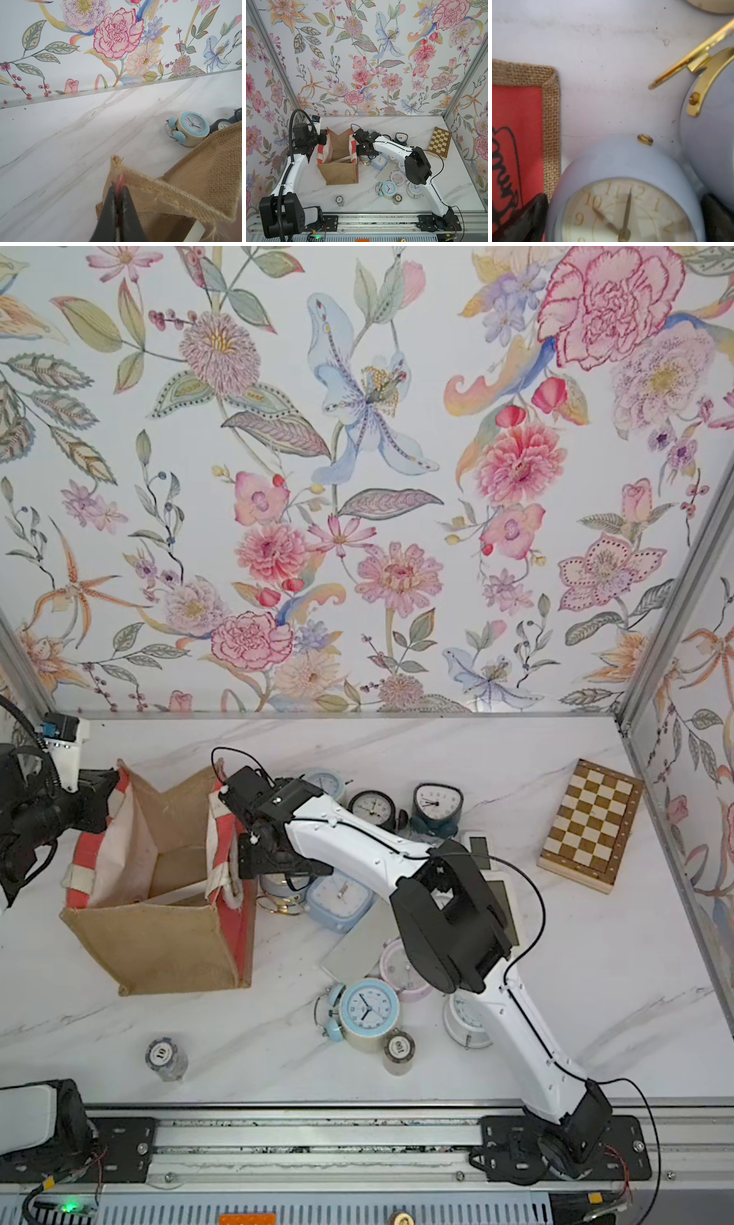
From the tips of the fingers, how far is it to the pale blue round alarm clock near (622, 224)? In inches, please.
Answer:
0.6 inches
